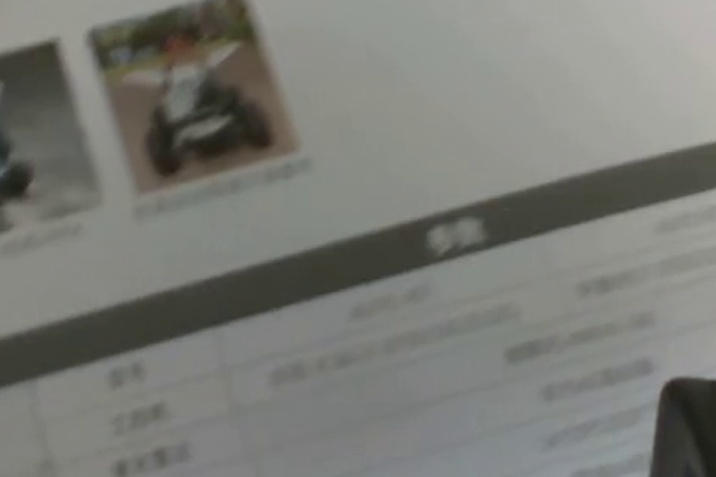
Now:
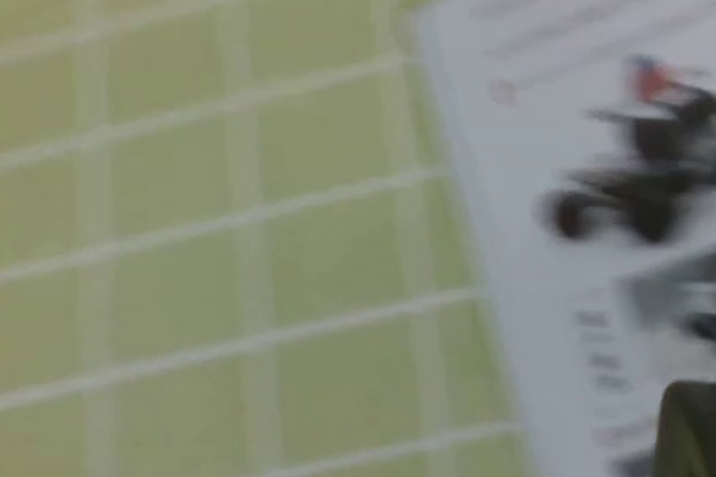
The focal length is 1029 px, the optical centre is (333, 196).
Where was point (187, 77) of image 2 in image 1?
out of view
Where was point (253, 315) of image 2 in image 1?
out of view
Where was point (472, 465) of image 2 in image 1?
out of view
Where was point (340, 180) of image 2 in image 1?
out of view
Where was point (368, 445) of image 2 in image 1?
out of view
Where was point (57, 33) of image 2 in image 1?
out of view
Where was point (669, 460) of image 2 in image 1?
on the gripper
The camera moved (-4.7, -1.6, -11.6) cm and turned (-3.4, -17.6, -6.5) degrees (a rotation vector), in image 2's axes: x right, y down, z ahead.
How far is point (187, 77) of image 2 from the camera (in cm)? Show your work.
Same point in image 1: out of view, so can't triangulate
Depth by eye ~ 35.5 cm
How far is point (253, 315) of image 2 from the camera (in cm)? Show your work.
Same point in image 1: out of view, so can't triangulate
Depth by eye ~ 32.9 cm
